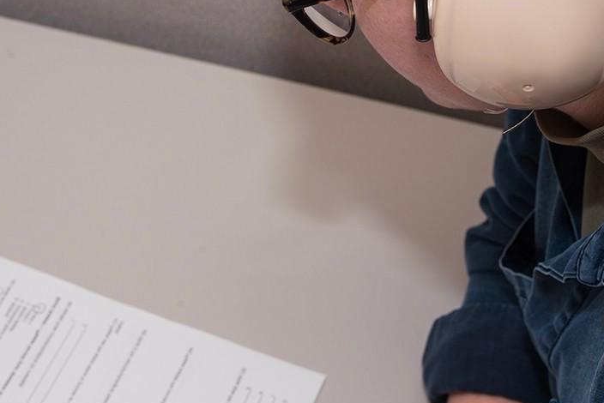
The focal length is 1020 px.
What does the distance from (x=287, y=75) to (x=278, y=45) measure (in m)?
0.04

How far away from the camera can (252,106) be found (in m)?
1.03

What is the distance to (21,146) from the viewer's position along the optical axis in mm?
963

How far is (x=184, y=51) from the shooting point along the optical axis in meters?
1.10

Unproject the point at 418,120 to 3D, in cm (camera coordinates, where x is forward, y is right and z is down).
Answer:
(103, 12, -8)

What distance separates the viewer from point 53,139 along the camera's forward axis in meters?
0.97

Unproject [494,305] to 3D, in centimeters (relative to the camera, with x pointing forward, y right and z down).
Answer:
(84, 16, 9)

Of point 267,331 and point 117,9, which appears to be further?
point 117,9

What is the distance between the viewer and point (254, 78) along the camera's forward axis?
1.05 m

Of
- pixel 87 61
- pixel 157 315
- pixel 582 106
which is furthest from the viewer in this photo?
pixel 87 61

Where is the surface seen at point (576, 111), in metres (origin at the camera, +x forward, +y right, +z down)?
(0.70, 0.18, -0.06)

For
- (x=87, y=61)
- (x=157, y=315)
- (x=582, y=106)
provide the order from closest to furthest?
(x=582, y=106) → (x=157, y=315) → (x=87, y=61)

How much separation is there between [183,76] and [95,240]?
0.75 feet

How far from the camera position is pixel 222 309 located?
2.82 feet

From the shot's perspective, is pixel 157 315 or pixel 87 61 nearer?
pixel 157 315

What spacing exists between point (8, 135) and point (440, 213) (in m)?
0.42

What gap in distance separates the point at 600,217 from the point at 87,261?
43 cm

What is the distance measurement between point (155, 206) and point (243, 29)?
230 mm

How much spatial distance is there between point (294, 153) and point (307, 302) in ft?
0.59

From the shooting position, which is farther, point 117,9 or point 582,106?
point 117,9

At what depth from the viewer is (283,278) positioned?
89cm

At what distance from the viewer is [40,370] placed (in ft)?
2.62

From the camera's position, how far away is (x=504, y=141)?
2.85ft
